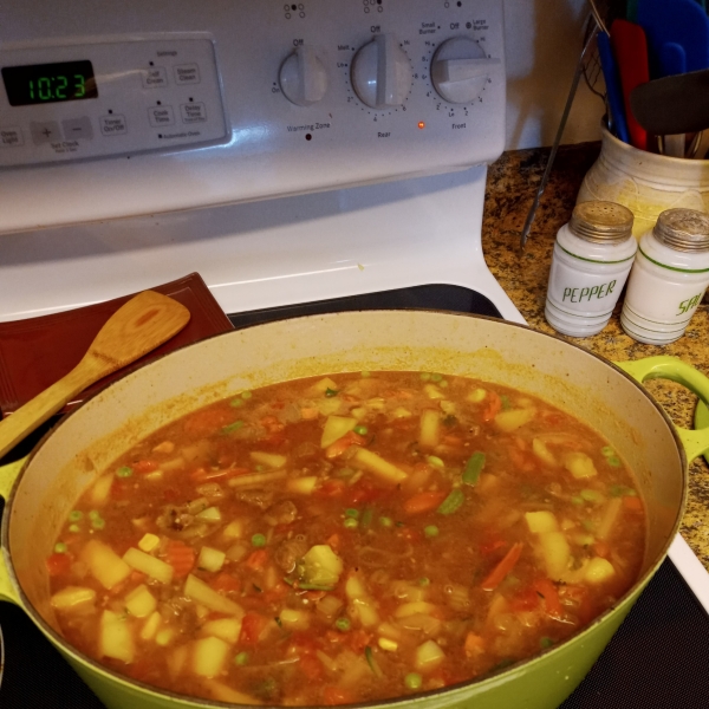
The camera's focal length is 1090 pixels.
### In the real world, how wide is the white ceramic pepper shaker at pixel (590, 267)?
5.9 centimetres

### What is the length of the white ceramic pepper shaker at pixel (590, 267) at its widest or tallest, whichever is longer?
10.9 centimetres

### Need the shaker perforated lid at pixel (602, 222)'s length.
4.7 centimetres

